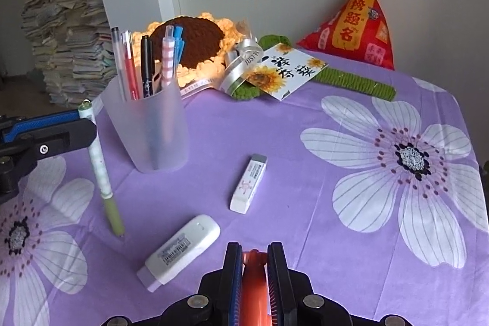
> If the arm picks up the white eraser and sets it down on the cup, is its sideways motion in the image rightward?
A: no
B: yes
A
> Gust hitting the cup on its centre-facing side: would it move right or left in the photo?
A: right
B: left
B
